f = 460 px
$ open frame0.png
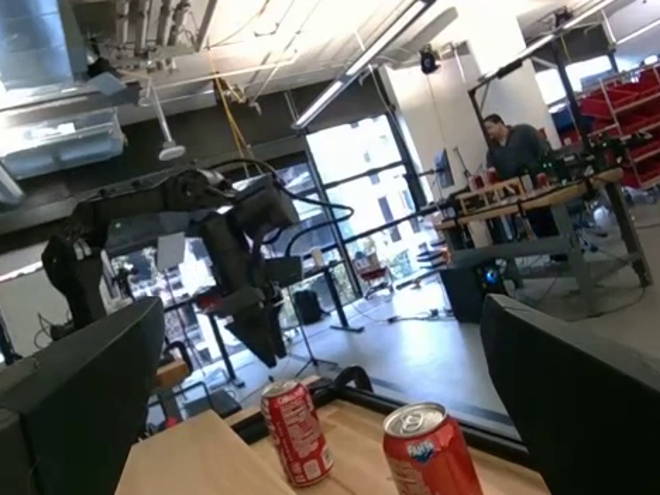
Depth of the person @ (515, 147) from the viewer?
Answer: 11.9 feet
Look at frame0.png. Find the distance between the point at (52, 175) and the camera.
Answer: 13.7 feet
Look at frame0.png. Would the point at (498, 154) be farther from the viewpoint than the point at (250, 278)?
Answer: yes
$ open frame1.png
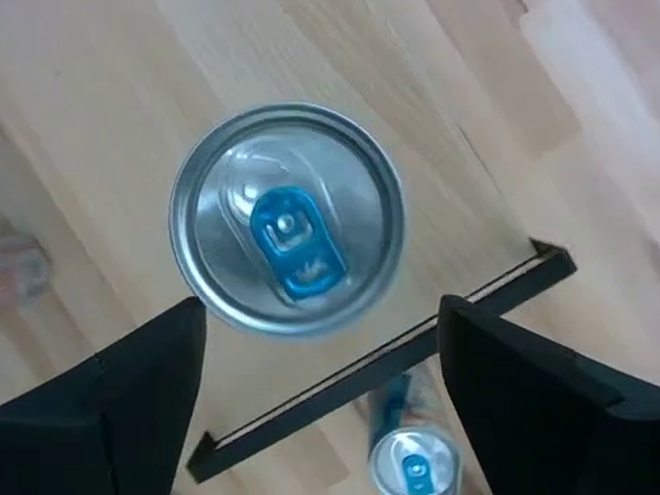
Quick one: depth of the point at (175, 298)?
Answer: 0.8 feet
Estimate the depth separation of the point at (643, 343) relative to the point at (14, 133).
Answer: 0.4 feet
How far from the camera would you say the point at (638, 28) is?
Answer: 1.2 feet
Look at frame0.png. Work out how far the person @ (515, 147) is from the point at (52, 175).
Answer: 13.4 feet
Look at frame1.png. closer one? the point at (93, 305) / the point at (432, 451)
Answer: the point at (432, 451)
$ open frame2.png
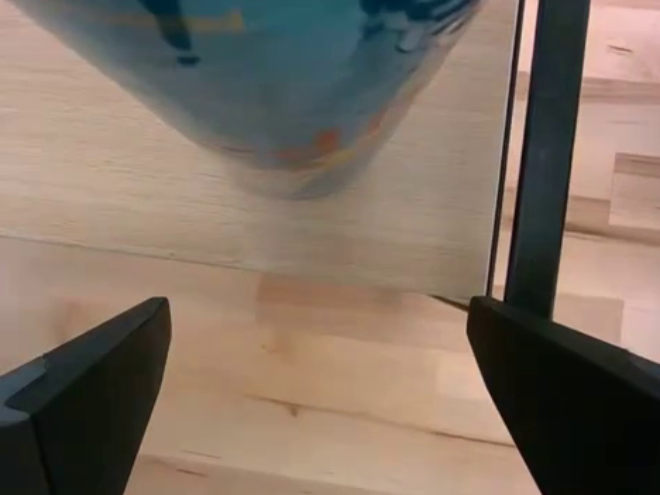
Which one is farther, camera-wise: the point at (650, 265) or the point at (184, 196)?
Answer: the point at (650, 265)
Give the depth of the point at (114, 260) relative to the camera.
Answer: 0.9 feet
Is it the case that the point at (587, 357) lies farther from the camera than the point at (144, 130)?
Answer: no
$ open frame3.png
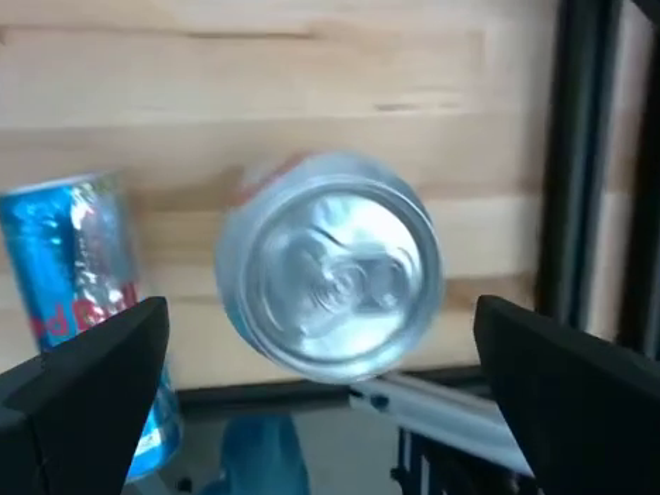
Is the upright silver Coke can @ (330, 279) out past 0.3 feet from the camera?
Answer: yes
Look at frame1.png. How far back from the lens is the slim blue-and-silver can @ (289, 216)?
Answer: 0.7 feet
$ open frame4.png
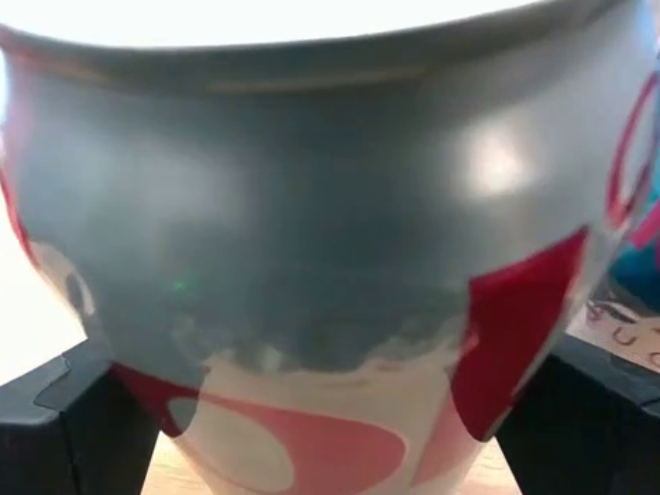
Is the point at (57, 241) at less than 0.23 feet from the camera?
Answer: yes
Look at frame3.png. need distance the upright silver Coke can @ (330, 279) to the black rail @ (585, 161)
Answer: 0.6 feet
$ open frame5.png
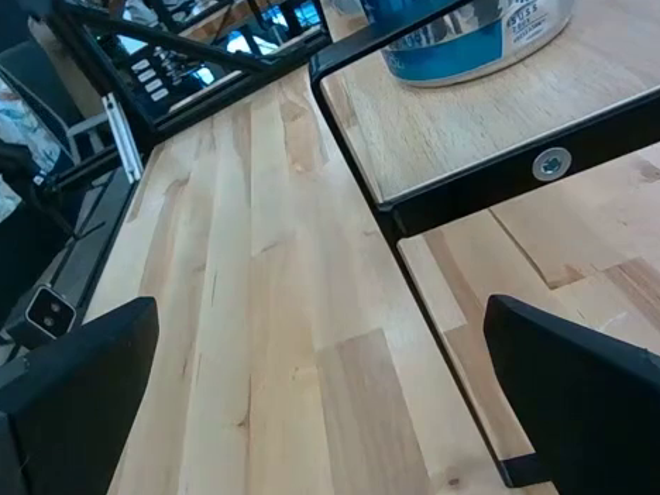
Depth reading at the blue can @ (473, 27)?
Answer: 0.4 feet
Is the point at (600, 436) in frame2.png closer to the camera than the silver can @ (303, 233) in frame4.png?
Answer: no
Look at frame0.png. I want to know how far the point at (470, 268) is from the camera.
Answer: 11.9 feet
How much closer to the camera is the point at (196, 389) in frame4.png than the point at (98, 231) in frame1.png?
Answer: 0.6 feet
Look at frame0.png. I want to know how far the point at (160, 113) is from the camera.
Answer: 14.5 feet
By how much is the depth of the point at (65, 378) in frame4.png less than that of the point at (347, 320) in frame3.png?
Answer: 0.3 feet
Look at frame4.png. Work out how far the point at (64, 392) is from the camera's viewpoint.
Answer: 0.2 feet
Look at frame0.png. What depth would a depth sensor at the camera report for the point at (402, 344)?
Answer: 12.0 feet
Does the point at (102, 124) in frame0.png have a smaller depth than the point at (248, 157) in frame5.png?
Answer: no
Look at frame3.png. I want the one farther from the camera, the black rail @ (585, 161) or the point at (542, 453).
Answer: the black rail @ (585, 161)
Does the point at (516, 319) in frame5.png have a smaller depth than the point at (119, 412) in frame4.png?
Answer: no
